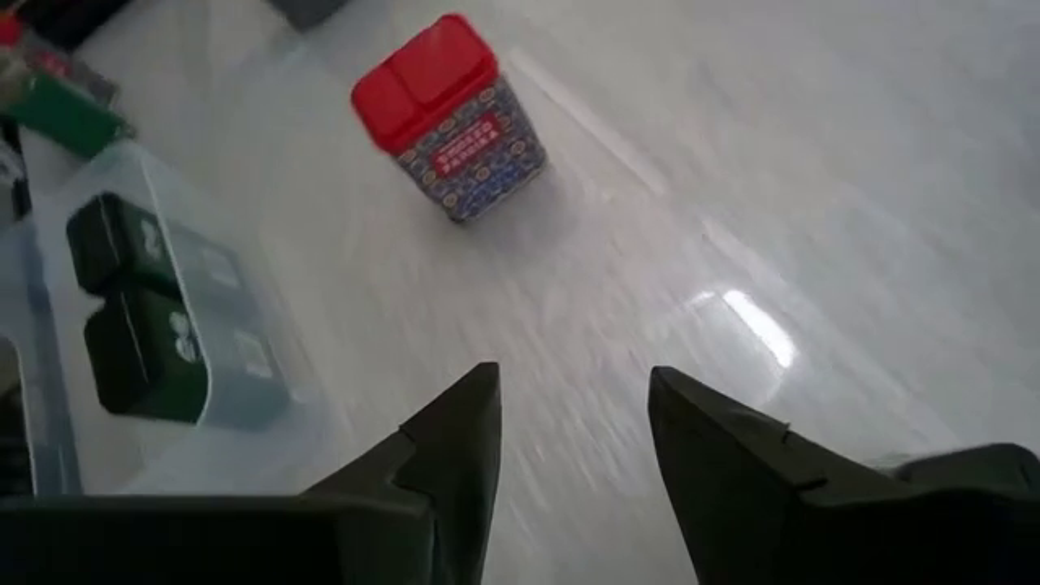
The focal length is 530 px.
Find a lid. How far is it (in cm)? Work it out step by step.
Pixel: (442, 67)
Edge pixels: (366, 127), (479, 38)
Apparent size = sqrt((479 - 366)**2 + (127 - 38)**2) = 144 px
True size ~ 6.3 cm
Depth = focal length * true size / apparent size = 530 * 6.3 / 144 = 23.2 cm
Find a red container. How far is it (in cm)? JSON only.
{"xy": [439, 108], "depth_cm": 22.7}
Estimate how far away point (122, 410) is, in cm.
22.2
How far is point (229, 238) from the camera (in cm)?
35.7
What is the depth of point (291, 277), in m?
0.336
